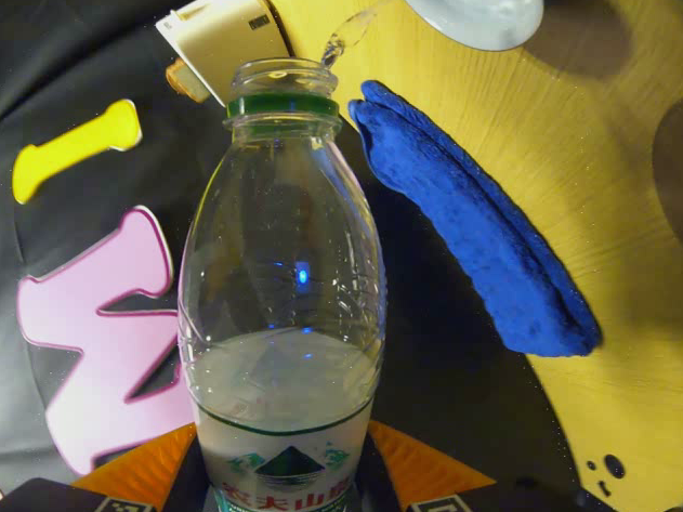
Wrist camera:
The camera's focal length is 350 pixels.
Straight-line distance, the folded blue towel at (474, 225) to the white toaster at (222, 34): 41.8 centimeters.
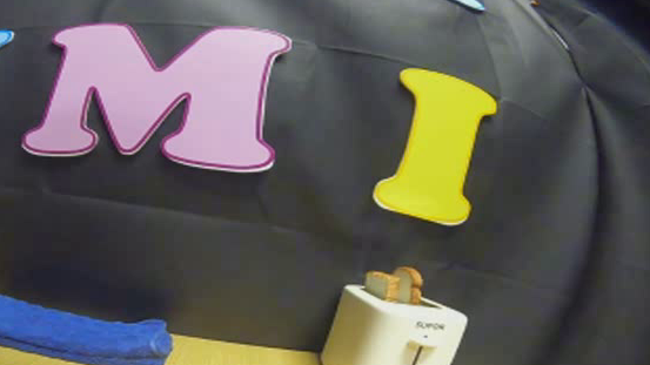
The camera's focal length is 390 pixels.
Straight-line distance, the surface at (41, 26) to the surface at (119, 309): 61.6 centimeters.
